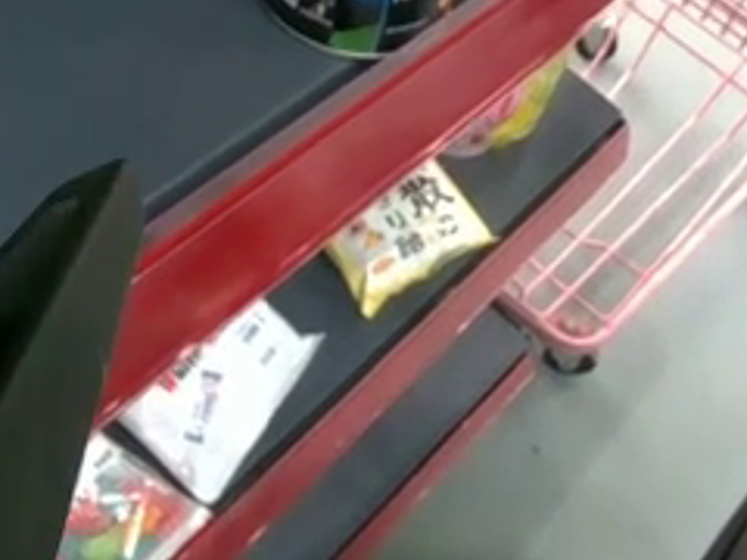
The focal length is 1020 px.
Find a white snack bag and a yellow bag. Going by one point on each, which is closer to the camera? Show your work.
White snack bag: pixel (200, 415), depth ≈ 65.7 cm
Yellow bag: pixel (421, 228), depth ≈ 78.1 cm
Depths: 65.7 < 78.1
Closer: white snack bag
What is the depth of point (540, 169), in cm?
87.7
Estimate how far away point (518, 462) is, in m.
1.30
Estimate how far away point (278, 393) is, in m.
0.69
